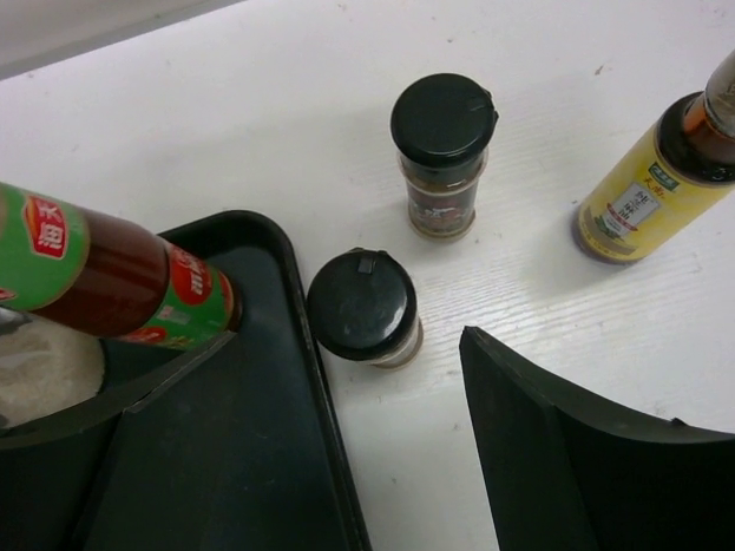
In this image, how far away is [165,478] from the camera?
0.306 feet

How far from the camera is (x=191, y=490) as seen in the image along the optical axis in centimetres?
10.7

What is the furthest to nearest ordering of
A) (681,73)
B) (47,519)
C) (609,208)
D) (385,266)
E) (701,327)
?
(681,73) → (701,327) → (609,208) → (385,266) → (47,519)

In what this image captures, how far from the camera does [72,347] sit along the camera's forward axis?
0.873ft

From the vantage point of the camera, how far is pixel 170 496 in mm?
96

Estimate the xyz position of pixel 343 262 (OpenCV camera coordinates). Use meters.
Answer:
(-0.009, -0.005, 0.173)

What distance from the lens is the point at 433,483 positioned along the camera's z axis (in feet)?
0.807

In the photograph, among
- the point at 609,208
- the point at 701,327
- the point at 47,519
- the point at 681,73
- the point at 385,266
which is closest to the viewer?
the point at 47,519

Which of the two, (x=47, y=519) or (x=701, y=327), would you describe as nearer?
(x=47, y=519)

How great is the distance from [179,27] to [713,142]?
353mm

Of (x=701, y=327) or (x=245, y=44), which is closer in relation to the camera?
(x=701, y=327)

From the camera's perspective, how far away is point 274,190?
0.993 ft

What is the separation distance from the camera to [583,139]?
28.0 centimetres

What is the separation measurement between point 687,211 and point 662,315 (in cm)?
8.7

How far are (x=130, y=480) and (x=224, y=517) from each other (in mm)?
206

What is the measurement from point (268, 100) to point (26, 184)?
0.189 m

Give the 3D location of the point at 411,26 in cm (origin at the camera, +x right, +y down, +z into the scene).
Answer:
(3.0, -17.1, 31.8)

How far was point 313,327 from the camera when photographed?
6.70 inches

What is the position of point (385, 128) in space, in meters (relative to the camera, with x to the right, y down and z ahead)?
(0.011, -0.096, 0.302)

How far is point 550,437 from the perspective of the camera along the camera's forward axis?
7.8 centimetres

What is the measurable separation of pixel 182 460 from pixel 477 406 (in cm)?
7.7

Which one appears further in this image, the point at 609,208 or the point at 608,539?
the point at 609,208

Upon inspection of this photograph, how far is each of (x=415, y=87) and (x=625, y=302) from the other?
16.6cm
